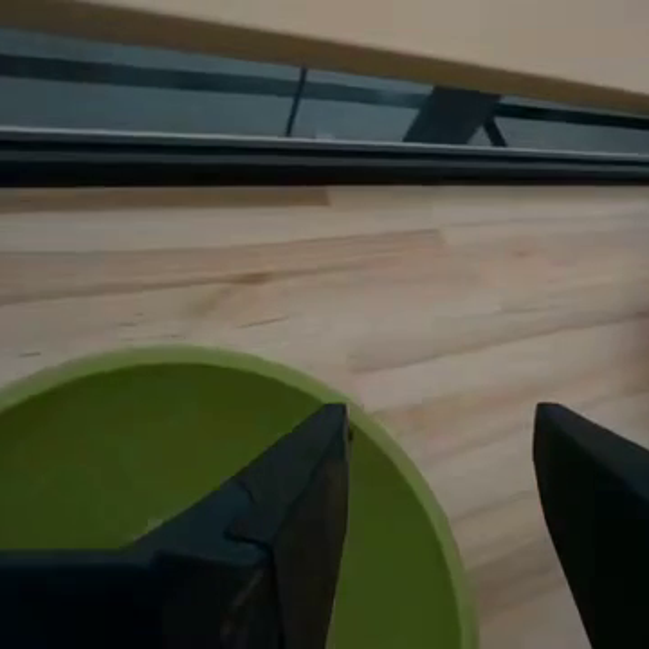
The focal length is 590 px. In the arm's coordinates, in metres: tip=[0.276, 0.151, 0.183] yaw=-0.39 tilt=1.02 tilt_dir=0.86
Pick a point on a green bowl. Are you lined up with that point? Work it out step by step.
Green bowl: pixel (87, 451)
Where the gripper would land if lowered straight down: (222, 595)
Gap right in the picture ≈ -0.065 m
Gap up in the picture ≈ 0.034 m
Picture right, in the arm's axes = (cos(yaw), sin(yaw)) = (cos(-0.39), sin(-0.39)) = (0.925, -0.380)
Picture up, in the arm's axes = (-sin(yaw), cos(yaw)) = (0.380, 0.925)
Move = gap right × picture right + gap up × picture up = -0.065 × (0.925, -0.380) + 0.034 × (0.380, 0.925) = (-0.047, 0.056) m
Target = tip + move = (0.276, 0.151) + (-0.047, 0.056) = (0.229, 0.207) m
Length of the move = √((-0.047)² + 0.056²) = 0.073 m
Lined up (within 0.02 m)? 0.073 ≥ 0.02, so no
